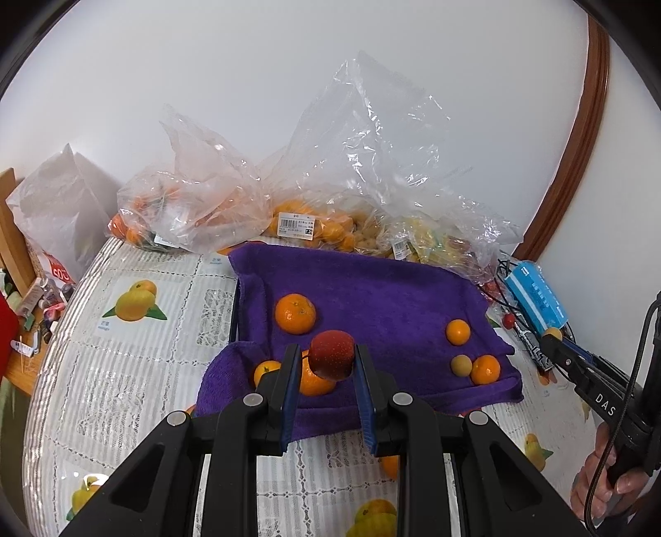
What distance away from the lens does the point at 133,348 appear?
200mm

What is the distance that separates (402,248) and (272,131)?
29.2 centimetres

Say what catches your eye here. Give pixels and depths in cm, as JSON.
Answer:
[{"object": "dark red fruit", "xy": [331, 354], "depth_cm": 11.0}, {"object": "desk", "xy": [136, 372], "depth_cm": 18.6}, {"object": "pale yellowish fruit", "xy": [461, 364], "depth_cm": 26.0}, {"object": "purple towel", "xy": [372, 298], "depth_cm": 33.4}]

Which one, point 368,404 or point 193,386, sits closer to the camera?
point 368,404

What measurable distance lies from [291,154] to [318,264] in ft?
0.467

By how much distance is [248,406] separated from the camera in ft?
0.241

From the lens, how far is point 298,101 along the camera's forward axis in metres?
0.335

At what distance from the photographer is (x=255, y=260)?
295mm

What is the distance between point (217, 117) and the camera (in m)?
0.328

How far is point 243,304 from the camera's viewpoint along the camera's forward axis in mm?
248

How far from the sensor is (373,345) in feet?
0.915

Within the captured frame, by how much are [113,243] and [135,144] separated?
202 millimetres

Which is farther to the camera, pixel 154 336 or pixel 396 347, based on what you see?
pixel 396 347

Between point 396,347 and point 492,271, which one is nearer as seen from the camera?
point 396,347

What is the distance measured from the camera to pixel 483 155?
1.369ft

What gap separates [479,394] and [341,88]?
0.349 metres

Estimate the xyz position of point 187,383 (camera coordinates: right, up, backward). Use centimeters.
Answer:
(-12.9, -8.9, -19.9)

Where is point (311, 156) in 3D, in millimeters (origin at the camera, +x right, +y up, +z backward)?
(-15, 133, -235)
